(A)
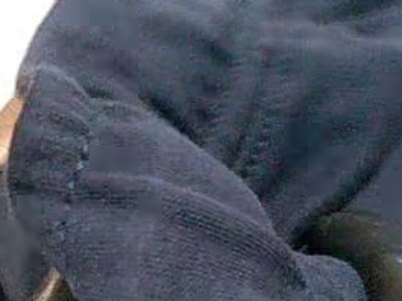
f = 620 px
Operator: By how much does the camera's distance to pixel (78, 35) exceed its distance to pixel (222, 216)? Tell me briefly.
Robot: Approximately 1.4 inches.
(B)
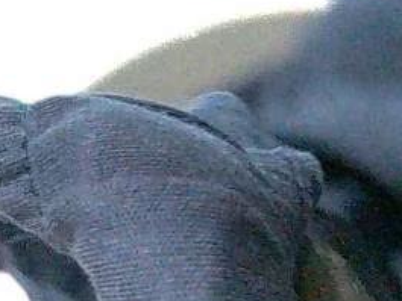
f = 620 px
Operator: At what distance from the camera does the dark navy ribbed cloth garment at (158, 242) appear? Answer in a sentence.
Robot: Its depth is about 2.2 inches.
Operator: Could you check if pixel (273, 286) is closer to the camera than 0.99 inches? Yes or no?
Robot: No.
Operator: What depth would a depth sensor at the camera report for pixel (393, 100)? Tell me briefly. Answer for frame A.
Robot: Looks like 4.4 inches.
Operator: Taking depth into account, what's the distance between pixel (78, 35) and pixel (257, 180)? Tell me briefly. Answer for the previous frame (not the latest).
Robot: Looks like 1.5 inches.
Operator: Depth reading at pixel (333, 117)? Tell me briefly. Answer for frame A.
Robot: About 4.2 inches.
